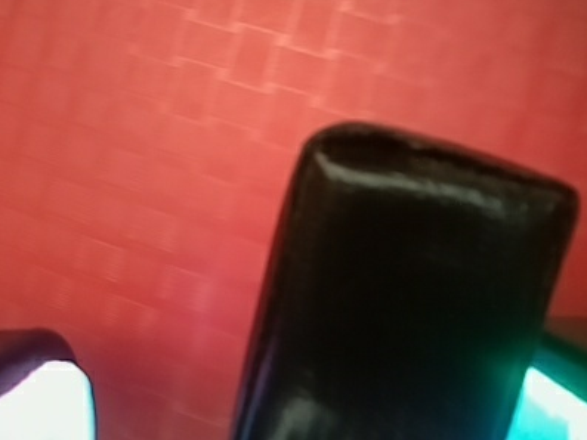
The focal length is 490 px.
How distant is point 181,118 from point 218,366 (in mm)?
46

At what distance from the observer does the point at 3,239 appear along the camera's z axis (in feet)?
0.297

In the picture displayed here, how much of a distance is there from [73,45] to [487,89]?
7.6 cm

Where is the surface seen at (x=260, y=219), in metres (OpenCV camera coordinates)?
(-0.006, 0.000, 0.087)

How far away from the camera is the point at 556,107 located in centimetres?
8.3

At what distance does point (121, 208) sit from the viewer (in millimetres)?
89

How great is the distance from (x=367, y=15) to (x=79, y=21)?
0.177 ft

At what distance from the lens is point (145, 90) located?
0.286ft

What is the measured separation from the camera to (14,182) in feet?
0.294

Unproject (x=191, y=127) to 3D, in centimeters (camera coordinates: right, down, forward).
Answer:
(-1.8, -1.7, 8.7)

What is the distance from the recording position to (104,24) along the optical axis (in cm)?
8.7

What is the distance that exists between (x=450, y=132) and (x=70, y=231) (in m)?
0.071

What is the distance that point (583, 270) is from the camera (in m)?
0.084

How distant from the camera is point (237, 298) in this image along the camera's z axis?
0.288ft

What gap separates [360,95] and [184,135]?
0.032 metres

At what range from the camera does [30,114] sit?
8.9 cm

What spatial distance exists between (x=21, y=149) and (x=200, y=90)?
1.46 inches

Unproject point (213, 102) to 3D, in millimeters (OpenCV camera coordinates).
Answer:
(-14, -21, 86)
